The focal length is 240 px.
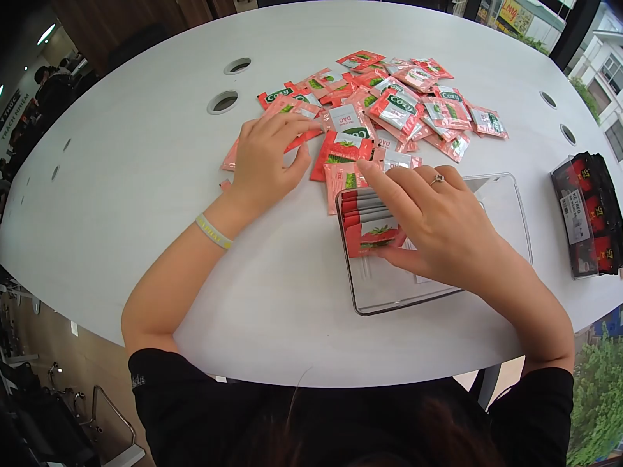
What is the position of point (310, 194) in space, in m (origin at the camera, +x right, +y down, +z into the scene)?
(-0.001, -0.049, 0.298)

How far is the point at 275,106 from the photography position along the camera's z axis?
0.331m

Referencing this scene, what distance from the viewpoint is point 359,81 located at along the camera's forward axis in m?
0.337

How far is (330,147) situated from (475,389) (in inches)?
23.47

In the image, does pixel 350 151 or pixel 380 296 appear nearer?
pixel 380 296

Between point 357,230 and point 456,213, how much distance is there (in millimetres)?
88

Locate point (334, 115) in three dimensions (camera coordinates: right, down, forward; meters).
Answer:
(0.031, -0.167, 0.306)

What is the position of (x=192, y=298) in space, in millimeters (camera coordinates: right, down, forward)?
(-146, 77, 258)

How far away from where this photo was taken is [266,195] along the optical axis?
0.258 metres

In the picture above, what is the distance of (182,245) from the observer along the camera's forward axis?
24.5 cm

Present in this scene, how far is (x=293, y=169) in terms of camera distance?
26.3 cm

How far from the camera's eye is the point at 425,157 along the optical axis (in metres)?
0.295

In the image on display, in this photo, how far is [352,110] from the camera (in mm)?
302

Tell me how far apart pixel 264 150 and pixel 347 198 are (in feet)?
0.341

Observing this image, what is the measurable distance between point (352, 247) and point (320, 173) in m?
0.114

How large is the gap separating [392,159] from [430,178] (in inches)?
4.57

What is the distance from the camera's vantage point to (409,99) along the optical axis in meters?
0.307

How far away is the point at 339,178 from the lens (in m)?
0.290

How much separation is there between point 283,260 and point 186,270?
11.6 cm
